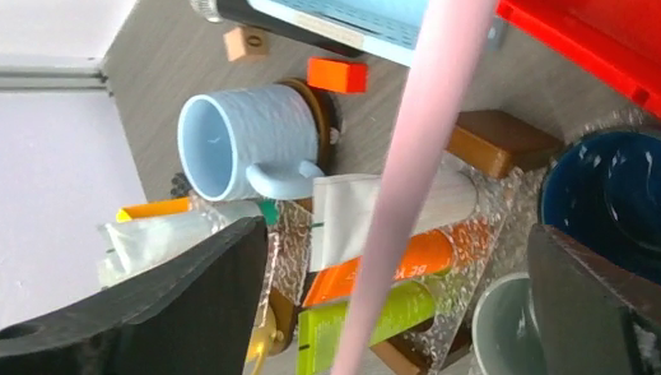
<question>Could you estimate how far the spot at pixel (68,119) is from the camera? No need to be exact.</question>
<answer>922 millimetres</answer>
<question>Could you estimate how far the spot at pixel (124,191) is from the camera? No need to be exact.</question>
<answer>929 millimetres</answer>
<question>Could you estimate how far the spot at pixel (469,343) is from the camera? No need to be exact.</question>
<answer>432 millimetres</answer>
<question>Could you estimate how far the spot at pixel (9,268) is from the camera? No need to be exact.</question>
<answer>797 millimetres</answer>
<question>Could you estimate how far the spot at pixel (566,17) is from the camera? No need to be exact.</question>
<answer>321 millimetres</answer>
